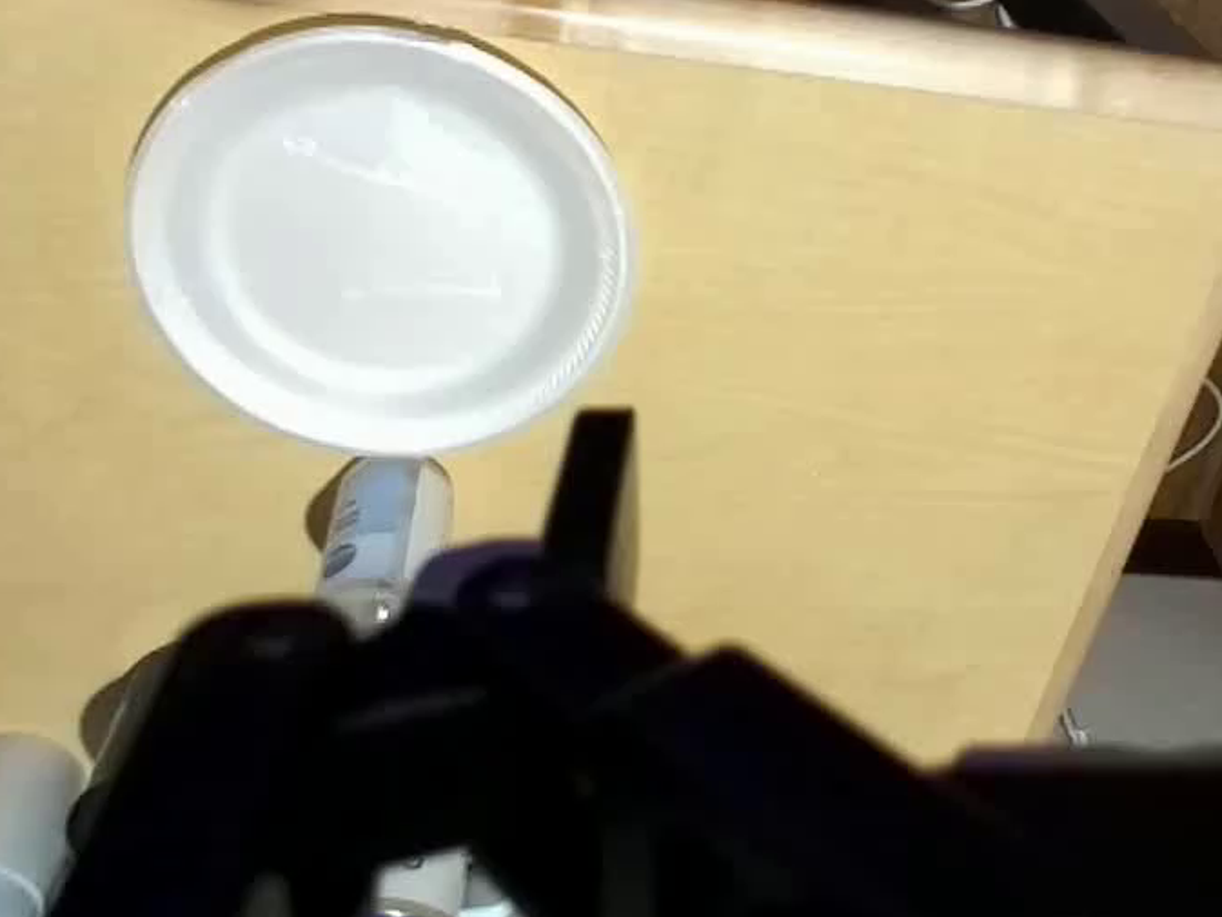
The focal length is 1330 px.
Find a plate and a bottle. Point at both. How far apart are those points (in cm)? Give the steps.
Plate: at (378, 233), depth ~ 60.7 cm
Bottle: at (384, 525), depth ~ 62.6 cm
Offset in the image plane ~ 13.6 cm
Depth offset = 62.6 - 60.7 = 1.9 cm
Distance = sqrt(offset in the image plane**2 + depth offset**2) = sqrt(13.6**2 + 1.9**2) = 13.7 cm
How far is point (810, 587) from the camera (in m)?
0.76
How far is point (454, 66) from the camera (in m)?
0.56
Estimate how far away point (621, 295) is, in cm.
63.9
